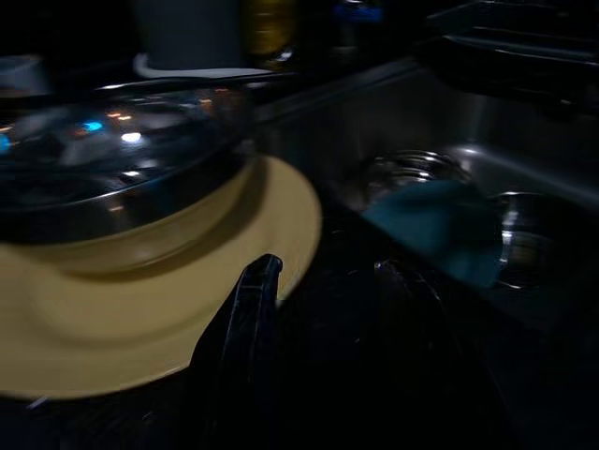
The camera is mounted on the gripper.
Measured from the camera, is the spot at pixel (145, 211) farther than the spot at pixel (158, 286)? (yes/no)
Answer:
No
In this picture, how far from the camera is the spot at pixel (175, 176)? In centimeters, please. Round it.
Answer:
17 cm
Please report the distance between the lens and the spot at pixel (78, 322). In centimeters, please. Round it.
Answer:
20 cm
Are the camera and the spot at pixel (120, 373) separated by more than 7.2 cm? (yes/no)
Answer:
Yes
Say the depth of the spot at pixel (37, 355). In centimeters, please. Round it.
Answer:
18 cm
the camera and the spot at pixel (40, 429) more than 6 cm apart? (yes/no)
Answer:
Yes
